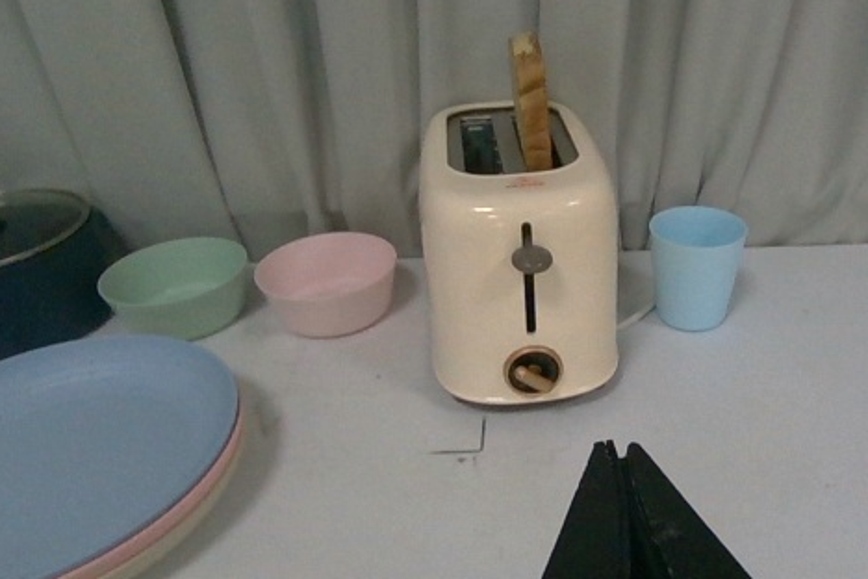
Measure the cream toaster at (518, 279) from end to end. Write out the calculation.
True size ≈ 19.0 cm
Edges: (518, 138), (518, 403)
Apparent size = 403 − 138 = 265 px
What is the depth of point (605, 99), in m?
0.602
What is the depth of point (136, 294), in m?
0.640
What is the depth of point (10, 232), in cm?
58.4
